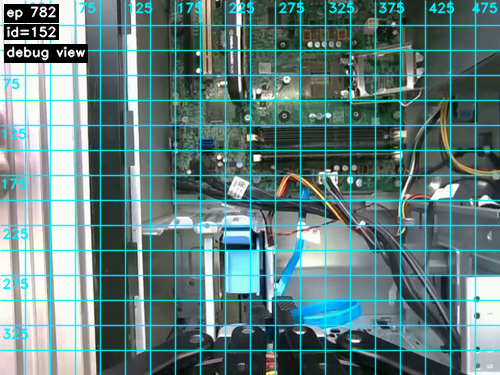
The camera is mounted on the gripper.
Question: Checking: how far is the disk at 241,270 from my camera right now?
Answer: roughly 18.9 centimeters

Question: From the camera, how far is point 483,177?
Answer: roughly 27.8 centimeters

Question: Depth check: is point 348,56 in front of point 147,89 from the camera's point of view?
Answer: no

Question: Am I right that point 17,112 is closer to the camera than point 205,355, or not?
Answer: no

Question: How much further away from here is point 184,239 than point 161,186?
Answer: roughly 5.2 centimeters

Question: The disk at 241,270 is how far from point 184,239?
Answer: roughly 17.0 centimeters

